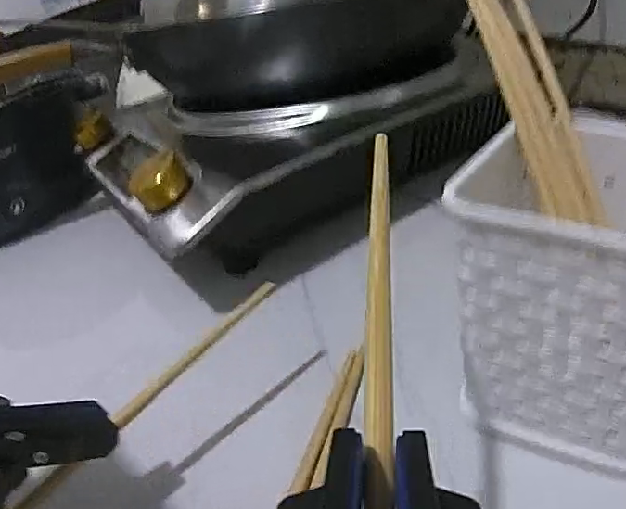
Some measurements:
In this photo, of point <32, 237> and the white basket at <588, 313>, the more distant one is point <32, 237>.
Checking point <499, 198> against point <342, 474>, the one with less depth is point <342, 474>.
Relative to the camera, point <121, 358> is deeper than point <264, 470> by 3.8 in.
